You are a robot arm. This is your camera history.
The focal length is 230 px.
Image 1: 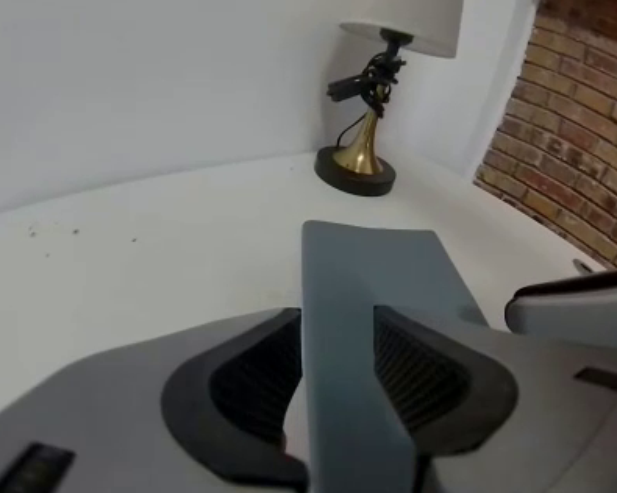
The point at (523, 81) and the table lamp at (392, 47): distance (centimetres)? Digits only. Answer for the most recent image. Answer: 62.4
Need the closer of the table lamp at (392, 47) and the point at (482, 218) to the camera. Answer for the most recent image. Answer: table lamp at (392, 47)
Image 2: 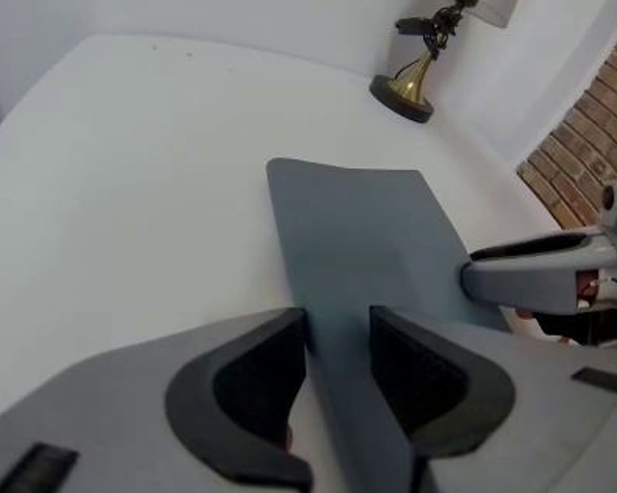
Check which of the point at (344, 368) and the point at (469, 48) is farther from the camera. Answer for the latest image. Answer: point at (469, 48)
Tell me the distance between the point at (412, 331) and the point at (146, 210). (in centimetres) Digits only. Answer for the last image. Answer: 15.3
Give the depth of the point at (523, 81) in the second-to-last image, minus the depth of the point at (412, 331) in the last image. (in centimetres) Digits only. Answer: 33.0
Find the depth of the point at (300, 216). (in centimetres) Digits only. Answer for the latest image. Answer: 14.5
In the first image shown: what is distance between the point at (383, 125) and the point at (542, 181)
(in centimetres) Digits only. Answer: 56.3
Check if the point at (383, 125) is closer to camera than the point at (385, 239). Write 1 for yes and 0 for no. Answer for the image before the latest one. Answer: 0
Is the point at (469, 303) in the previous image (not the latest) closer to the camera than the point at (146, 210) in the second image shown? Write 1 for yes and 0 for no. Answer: 0
